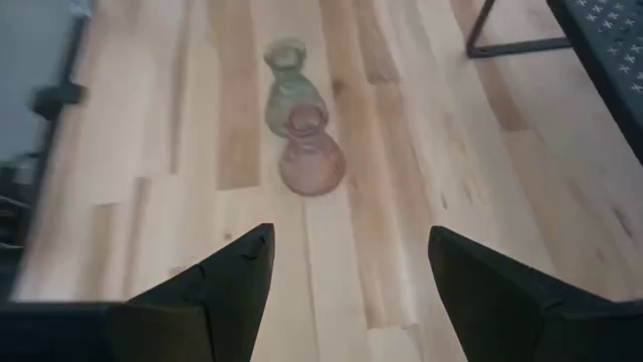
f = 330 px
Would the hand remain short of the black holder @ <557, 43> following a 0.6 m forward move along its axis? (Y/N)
N.

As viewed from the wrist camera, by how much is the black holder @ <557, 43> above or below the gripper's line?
Just 0.076 m up.

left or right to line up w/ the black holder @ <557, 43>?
I'd say right.

